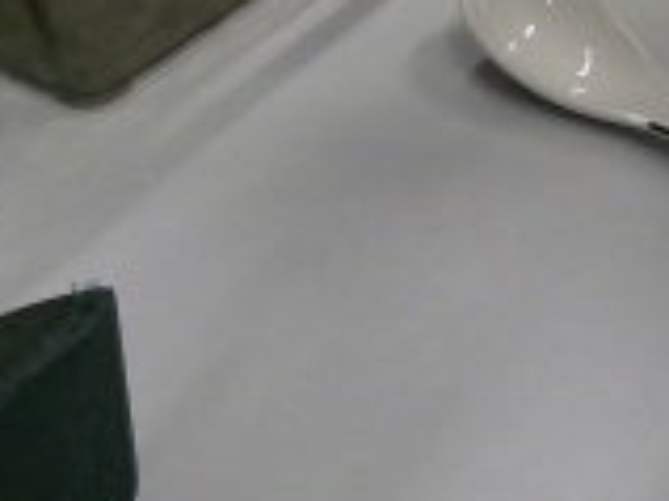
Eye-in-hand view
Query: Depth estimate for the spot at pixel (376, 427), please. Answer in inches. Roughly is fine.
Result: Estimated at 7 in.
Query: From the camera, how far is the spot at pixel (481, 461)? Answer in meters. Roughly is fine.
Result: Looks like 0.17 m.
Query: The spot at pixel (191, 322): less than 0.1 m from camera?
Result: No
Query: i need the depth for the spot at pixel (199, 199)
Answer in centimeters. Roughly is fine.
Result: Roughly 22 cm.
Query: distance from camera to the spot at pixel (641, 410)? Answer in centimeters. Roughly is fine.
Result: 17 cm or so.
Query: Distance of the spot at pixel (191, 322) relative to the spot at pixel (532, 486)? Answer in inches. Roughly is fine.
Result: Around 3 in, point to point.
